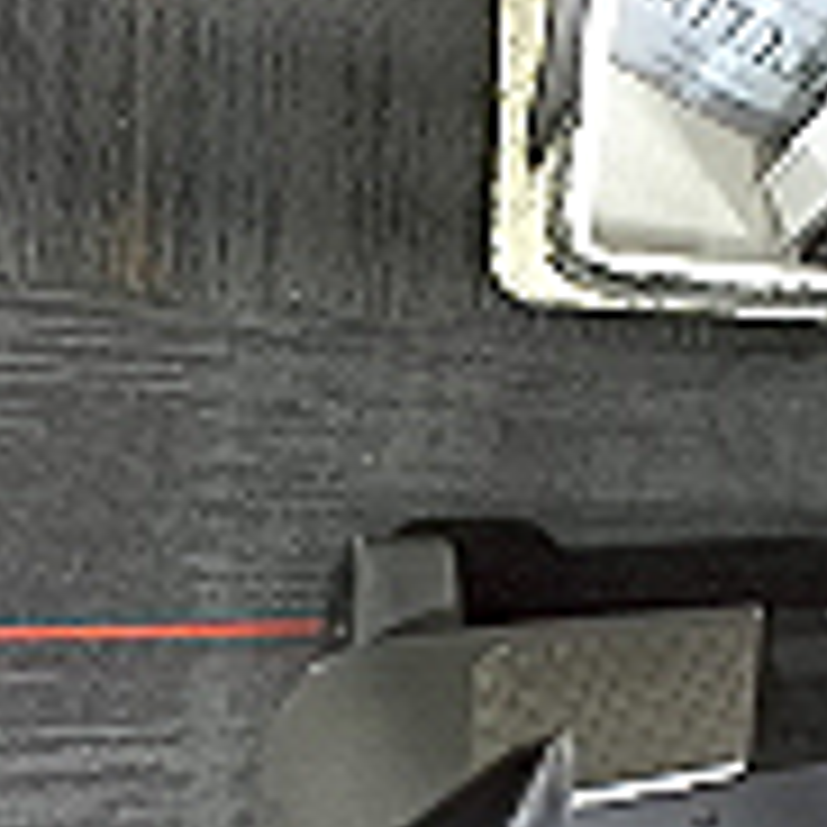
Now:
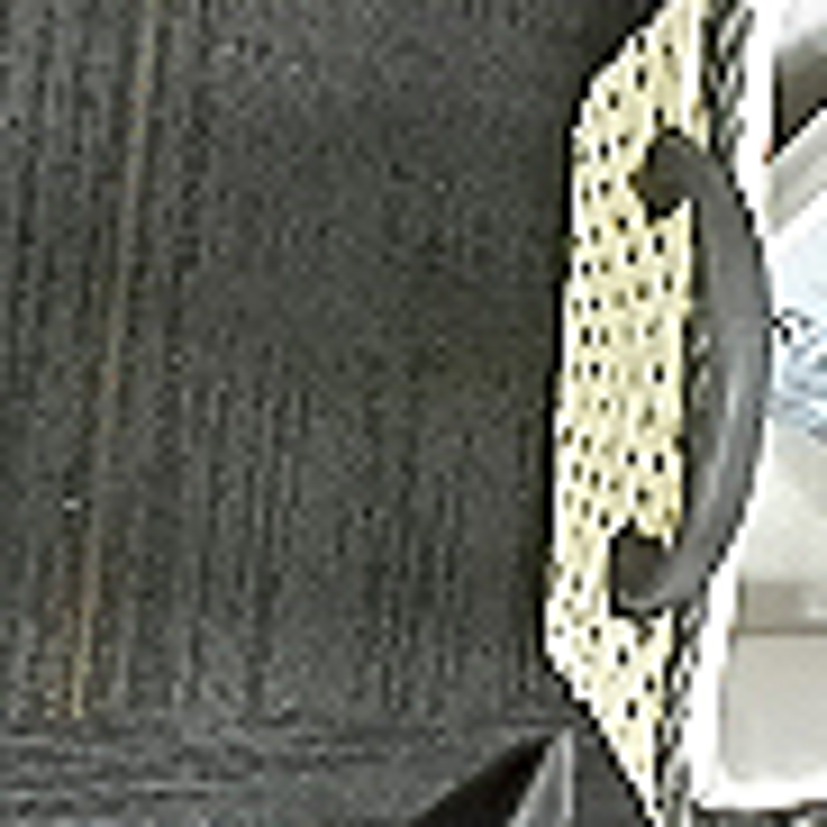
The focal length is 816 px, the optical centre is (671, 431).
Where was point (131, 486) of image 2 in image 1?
[164, 109]
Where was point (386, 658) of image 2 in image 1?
[369, 270]
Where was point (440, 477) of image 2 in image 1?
[406, 130]
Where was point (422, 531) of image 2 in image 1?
[393, 170]
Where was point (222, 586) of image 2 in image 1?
[237, 197]
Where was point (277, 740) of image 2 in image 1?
[287, 325]
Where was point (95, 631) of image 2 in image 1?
[146, 223]
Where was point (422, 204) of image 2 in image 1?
out of view
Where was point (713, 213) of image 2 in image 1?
out of view
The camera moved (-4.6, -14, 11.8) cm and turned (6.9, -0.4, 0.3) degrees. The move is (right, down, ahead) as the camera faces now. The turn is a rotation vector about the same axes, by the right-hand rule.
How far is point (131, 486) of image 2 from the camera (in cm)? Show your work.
Match in image 1: (164, 109)
Lens distortion: small
Without the rotation = (164, 109) rotated by (-6.9, 0.4, -0.3) degrees = (190, 221)
Parallax in y = 221 - 486 = -265 px
Pixels from centre = 221 - 431 = -210 px
Depth = (focal length * move down - pixels from centre * move ahead) / parallax = (816 * (-14) - (-210) * 11.8) / (-265) = (-11424 - (-2478)) / (-265) = -8946 / (-265) = 33.8 cm
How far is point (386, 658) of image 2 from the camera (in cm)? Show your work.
Match in image 1: (369, 270)
Lens distortion: small
Without the rotation = (369, 270) rotated by (-6.9, 0.4, -0.3) degrees = (380, 372)
Parallax in y = 372 - 658 = -286 px
Pixels from centre = 372 - 431 = -59 px
Depth = (focal length * move down - pixels from centre * move ahead) / parallax = (816 * (-14) - (-59) * 11.8) / (-286) = (-11424 - (-696.2)) / (-286) = -10727.8 / (-286) = 37.5 cm
